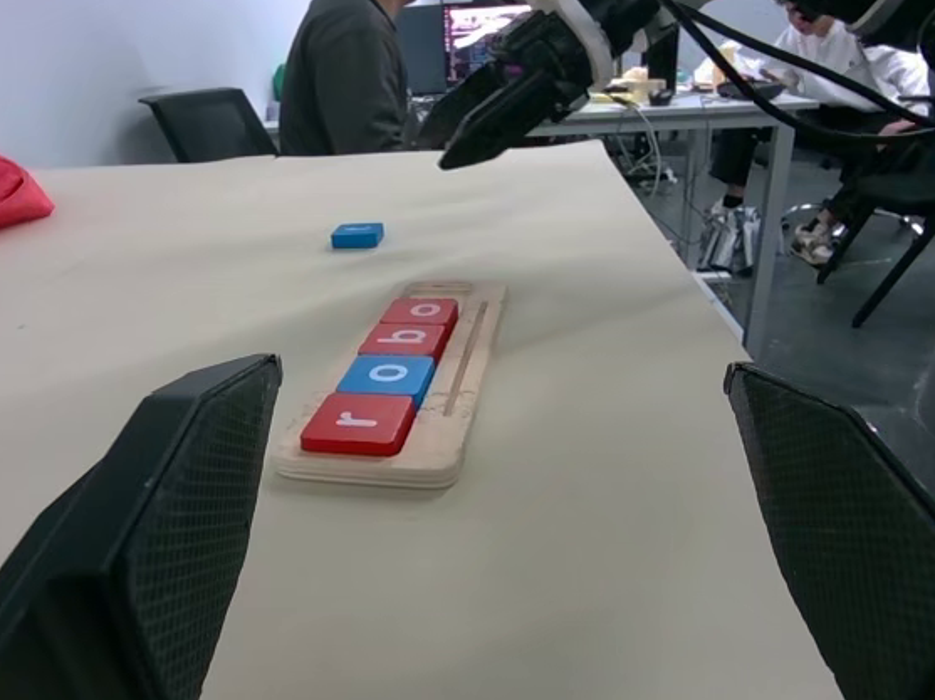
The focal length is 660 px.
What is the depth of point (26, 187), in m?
0.523
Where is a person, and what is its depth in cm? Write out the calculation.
Location: (349, 52)
Opposite edges: (292, 40), (401, 48)
Apparent size = √((401 - 292)² + (48 - 40)²) = 109 px
Physical size ≈ 16.2 cm
Distance = focal length × physical size / apparent size = 660 × 16.2 / 109 = 98.1 cm
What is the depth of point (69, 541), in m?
0.058
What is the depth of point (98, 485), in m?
0.063
